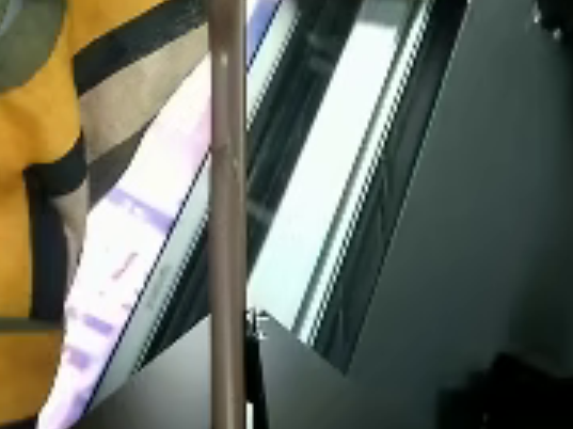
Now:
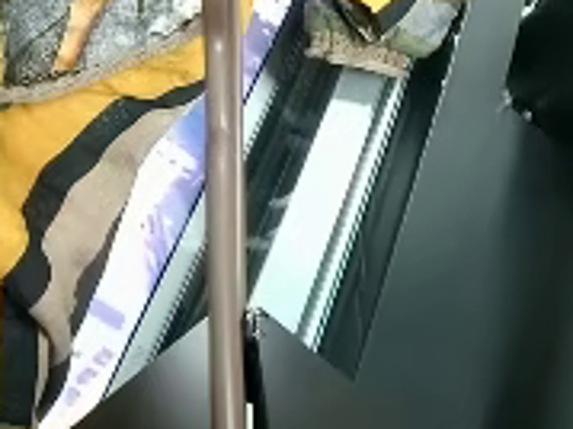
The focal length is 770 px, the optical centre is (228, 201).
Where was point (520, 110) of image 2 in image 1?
[549, 27]
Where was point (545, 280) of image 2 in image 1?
[572, 197]
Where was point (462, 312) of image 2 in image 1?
[485, 228]
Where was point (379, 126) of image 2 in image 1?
[404, 48]
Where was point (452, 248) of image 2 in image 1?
[476, 165]
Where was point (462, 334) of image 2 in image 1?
[485, 249]
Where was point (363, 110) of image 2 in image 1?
[388, 33]
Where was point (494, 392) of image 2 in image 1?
[517, 305]
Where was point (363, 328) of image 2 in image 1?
[384, 243]
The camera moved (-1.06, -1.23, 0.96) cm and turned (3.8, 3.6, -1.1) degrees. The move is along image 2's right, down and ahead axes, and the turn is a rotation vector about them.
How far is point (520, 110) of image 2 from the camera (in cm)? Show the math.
In image 1: (549, 27)
Lens distortion: small
With the camera's turn undone = (549, 27) rotated by (-3.8, -3.6, 1.1) degrees = (493, 89)
Disparity in x = 493 - 520 = -27 px
Pixels from centre = 493 - 228 = 265 px
Depth = (focal length * move right - pixels from centre * move ahead) / disparity = (770 * (-1.06) - 265 * 0.96) / (-27) = (-816.2 - 254.4) / (-27) = -1070.6 / (-27) = 39.7 cm
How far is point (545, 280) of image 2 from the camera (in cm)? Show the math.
In image 1: (572, 197)
Lens distortion: small
With the camera's turn undone = (572, 197) rotated by (-3.8, -3.6, 1.1) degrees = (516, 254)
Disparity in x = 516 - 545 = -29 px
Pixels from centre = 516 - 228 = 288 px
Depth = (focal length * move right - pixels from centre * move ahead) / disparity = (770 * (-1.06) - 288 * 0.96) / (-29) = (-816.2 - 276.48) / (-29) = -1092.68 / (-29) = 37.7 cm
